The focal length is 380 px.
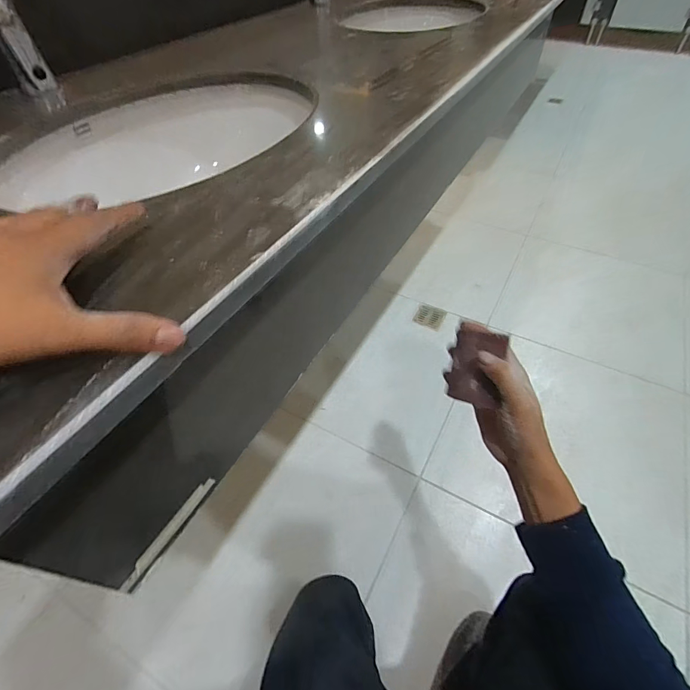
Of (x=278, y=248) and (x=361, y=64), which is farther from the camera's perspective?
(x=361, y=64)

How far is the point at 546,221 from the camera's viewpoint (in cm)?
165.5

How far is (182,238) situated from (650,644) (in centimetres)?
52.8

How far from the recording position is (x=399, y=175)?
491mm

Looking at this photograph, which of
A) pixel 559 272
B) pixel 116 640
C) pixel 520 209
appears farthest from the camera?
pixel 520 209

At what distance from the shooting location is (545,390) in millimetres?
1261

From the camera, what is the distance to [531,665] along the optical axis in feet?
1.28

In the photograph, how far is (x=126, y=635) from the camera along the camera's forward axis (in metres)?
0.82

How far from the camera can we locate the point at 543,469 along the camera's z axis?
0.37 meters

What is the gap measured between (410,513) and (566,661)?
566 mm

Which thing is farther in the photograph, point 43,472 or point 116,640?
point 116,640

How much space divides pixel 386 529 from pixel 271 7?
1.29 m

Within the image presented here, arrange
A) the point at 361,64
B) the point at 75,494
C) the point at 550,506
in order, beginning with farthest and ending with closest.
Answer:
the point at 361,64 > the point at 550,506 > the point at 75,494

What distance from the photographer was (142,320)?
226 mm

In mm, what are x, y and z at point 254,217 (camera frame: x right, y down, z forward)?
(-76, -109, 325)

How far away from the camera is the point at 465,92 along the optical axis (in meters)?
0.54

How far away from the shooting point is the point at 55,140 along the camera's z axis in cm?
55.7

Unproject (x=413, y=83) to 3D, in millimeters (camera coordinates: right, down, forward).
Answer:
(99, -372, 525)

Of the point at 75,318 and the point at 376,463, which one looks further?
the point at 376,463

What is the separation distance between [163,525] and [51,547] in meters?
0.10

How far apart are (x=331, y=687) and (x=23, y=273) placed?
2.017 feet

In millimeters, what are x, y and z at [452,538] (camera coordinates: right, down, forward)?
(256, 454, 877)

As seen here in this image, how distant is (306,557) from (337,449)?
10.64 inches
